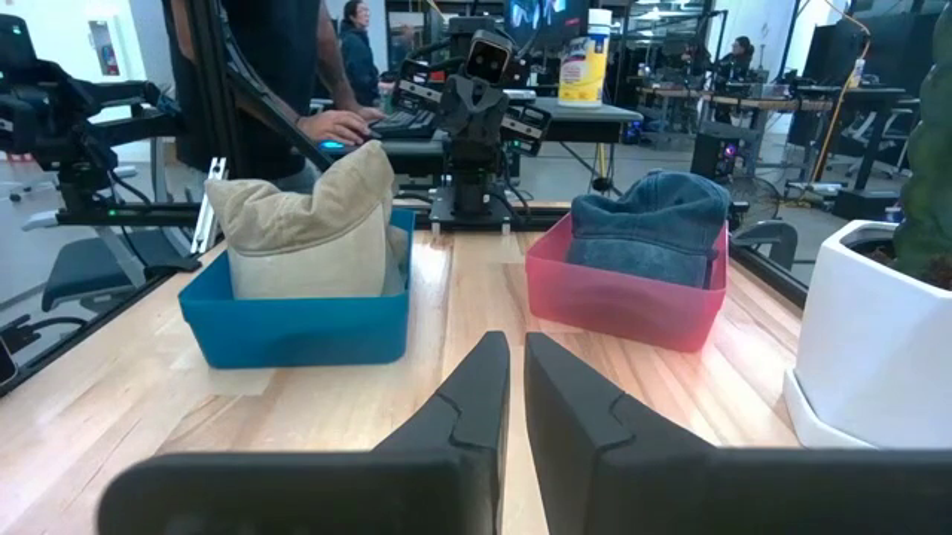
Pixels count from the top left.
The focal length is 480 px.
Relative to the end effector, the white pot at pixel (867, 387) falls on the right.
With the gripper as reference, the hat at pixel (646, 235) sits to the right.
For the fingertips to be even with the hat at pixel (646, 235), the arm must advance 0.383 meters.
In the gripper's forward direction, the gap from the tips to the white pot measures 0.149 meters.
